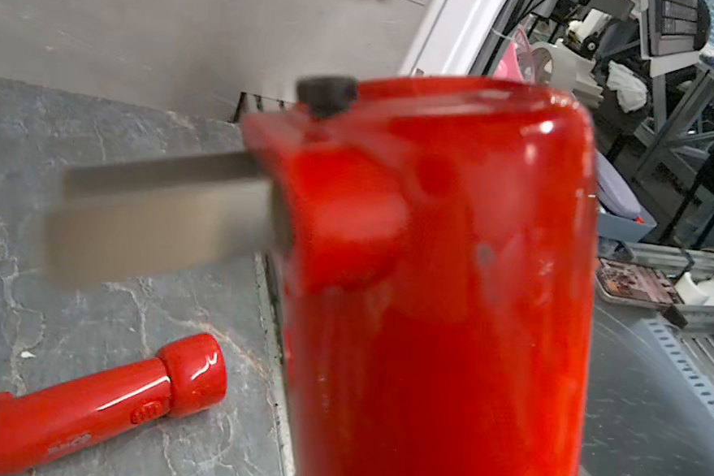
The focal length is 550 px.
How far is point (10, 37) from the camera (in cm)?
57.8
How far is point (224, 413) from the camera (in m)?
0.376
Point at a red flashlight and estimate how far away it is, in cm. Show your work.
Location: (51, 422)
Edge pixels: (95, 374), (113, 436)
Size in the image = √((113 - 95)² + (436 - 374)²) = 65 px
Physical size ≈ 3.5 cm
Depth = focal length × physical size / size in the image = 550 × 3.5 / 65 = 29.6 cm
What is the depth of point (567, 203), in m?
0.057
